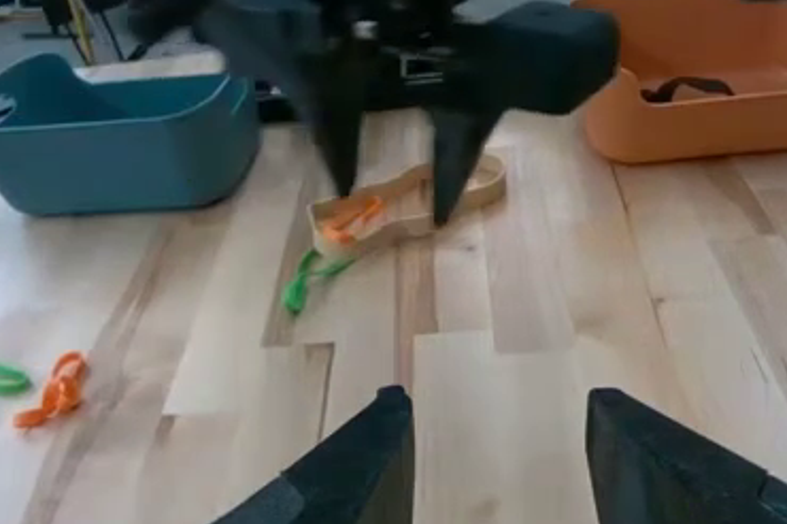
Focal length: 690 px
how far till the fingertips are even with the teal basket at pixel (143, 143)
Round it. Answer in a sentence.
Looking down the gripper's axis, the fingertips are behind the teal basket at pixel (143, 143) by 36 centimeters.
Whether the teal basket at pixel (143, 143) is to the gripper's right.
No
